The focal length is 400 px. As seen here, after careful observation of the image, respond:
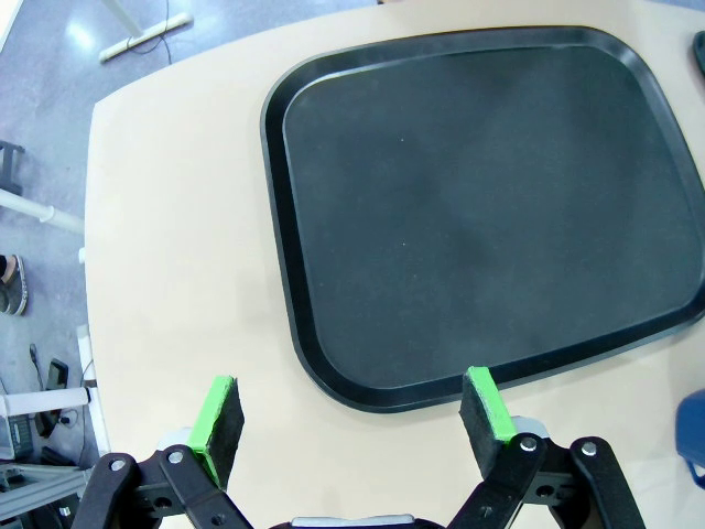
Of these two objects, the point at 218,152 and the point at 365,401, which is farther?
the point at 218,152

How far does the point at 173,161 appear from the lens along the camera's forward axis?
0.30 metres

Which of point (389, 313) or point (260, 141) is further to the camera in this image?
point (260, 141)

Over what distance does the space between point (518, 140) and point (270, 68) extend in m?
0.21

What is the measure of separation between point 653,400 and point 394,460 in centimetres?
20.1

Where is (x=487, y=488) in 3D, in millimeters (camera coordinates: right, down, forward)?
(30, 47, 75)

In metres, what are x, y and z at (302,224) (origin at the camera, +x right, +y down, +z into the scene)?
(-0.034, -0.032, 0.272)

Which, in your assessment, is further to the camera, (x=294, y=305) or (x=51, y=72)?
(x=51, y=72)

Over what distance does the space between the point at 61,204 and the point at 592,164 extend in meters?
1.75

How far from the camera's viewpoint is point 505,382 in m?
0.23

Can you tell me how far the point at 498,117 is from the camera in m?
0.27

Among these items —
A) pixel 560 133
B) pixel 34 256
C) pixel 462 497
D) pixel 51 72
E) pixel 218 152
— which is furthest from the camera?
pixel 51 72

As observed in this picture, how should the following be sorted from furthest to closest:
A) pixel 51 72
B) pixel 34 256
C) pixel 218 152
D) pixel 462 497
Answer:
1. pixel 51 72
2. pixel 34 256
3. pixel 218 152
4. pixel 462 497

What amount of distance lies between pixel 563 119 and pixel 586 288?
13.1cm

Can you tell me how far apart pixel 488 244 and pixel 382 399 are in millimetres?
123

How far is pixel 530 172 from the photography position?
261mm

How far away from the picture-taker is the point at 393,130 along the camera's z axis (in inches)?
10.89

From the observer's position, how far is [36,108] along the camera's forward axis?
1.44m

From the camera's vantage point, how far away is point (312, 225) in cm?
27.1

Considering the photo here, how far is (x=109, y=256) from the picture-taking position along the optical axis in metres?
0.29

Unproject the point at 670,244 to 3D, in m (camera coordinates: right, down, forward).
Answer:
(0.248, -0.021, 0.239)

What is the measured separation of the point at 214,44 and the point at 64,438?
5.380 feet

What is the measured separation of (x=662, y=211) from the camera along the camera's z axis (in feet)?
0.80
